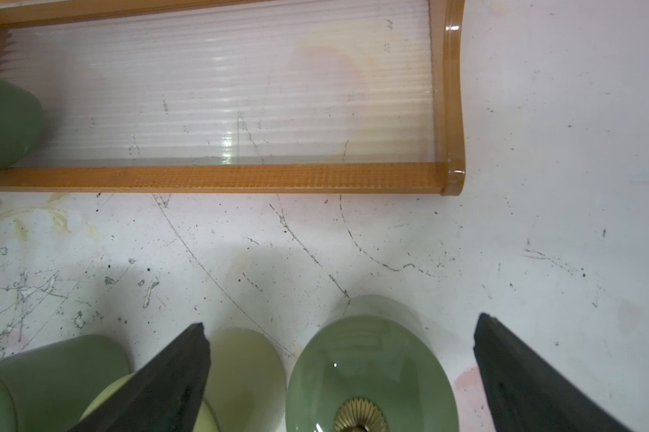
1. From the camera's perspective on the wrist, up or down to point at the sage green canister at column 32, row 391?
down
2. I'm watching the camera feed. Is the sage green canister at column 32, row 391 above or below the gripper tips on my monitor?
below
